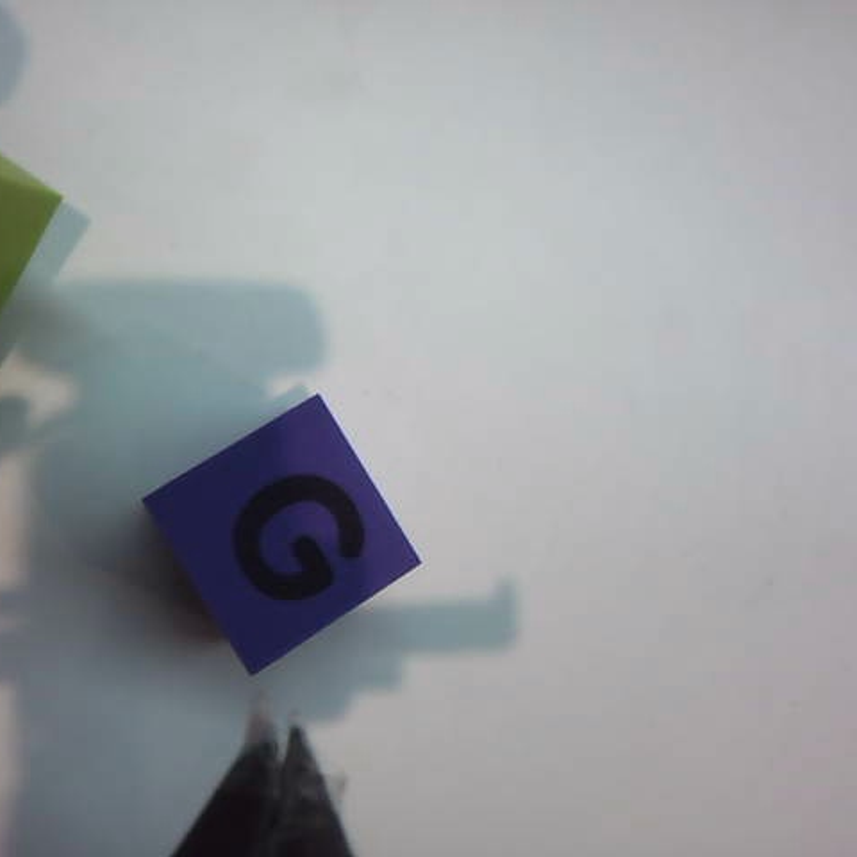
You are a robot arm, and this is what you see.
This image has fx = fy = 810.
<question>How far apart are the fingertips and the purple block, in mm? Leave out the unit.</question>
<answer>104</answer>
